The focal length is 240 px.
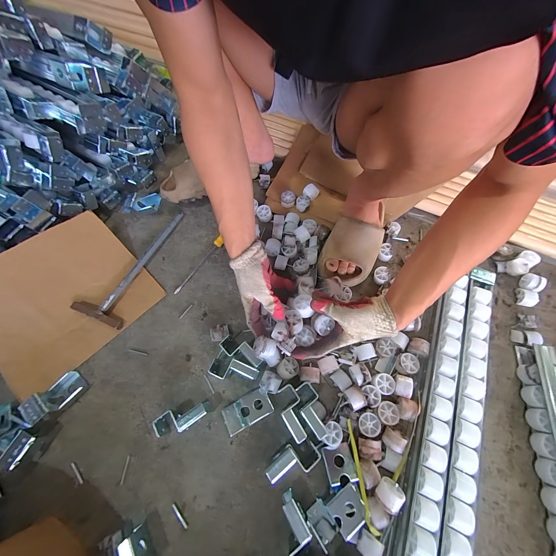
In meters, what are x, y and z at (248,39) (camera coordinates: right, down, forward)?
(-0.047, -0.381, 0.384)

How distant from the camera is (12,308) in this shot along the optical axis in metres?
0.45

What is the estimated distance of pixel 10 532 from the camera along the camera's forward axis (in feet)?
1.12

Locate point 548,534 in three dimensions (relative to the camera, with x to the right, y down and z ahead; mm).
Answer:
(390, 371, 348)

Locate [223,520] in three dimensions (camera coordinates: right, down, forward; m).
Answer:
(-0.082, 0.368, 0.365)

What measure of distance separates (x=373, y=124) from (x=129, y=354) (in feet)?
1.77

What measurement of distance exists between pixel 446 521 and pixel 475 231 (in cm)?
39.5

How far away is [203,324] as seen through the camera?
494 mm

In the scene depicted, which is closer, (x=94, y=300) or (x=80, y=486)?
(x=80, y=486)

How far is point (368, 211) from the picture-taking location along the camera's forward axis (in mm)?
494

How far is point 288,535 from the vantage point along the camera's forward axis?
35.6 cm

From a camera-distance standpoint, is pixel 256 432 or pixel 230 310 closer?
pixel 256 432

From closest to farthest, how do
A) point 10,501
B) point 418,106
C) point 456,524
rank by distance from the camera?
1. point 418,106
2. point 456,524
3. point 10,501

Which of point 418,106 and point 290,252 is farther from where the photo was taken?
point 290,252

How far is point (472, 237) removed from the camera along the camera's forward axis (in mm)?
300

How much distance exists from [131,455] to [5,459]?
178 mm

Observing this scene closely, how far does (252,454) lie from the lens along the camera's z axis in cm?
40.0

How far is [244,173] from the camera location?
0.38m

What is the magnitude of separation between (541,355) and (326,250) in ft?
1.39

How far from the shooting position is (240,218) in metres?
0.39

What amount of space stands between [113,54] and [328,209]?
2.152 ft

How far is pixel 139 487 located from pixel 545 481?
629 millimetres

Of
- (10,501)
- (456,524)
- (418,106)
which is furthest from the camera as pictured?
(10,501)
